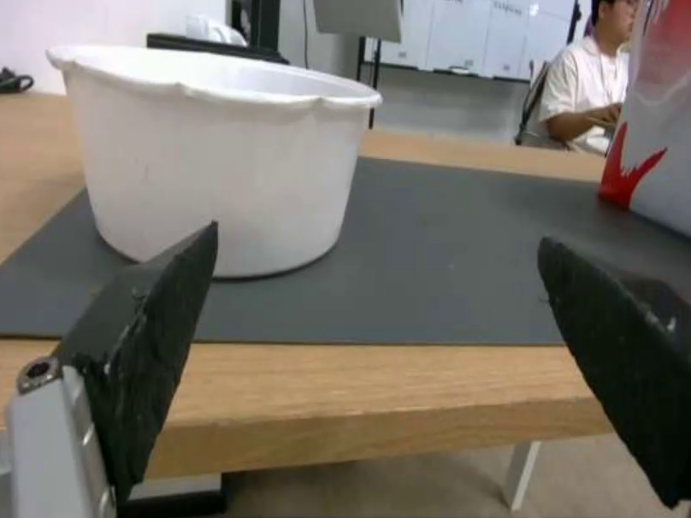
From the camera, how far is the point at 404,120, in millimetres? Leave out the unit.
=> 3177
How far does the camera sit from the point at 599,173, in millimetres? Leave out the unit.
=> 769
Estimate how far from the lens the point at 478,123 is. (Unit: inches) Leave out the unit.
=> 131.4
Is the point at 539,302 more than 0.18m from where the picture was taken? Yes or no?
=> Yes
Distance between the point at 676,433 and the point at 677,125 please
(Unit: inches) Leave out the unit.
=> 20.7
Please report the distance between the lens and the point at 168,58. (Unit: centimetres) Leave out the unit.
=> 38.6
